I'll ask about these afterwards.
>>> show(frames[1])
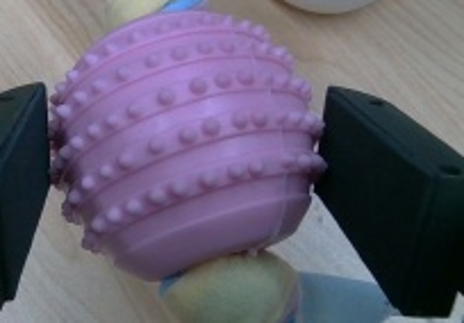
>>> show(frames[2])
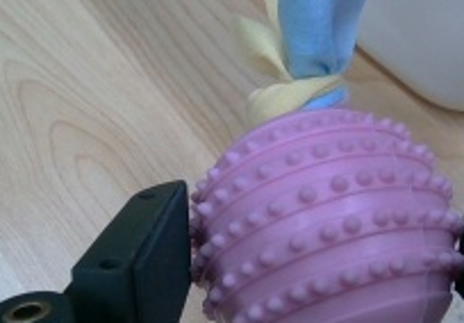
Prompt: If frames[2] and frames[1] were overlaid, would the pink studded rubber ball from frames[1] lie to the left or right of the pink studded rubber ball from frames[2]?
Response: left

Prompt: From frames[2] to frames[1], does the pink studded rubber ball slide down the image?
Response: no

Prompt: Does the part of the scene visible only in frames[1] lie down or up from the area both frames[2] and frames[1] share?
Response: down

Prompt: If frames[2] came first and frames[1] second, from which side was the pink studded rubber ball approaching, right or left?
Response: right

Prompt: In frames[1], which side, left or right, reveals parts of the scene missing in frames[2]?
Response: right

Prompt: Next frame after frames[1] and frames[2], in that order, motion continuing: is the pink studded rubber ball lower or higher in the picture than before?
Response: lower

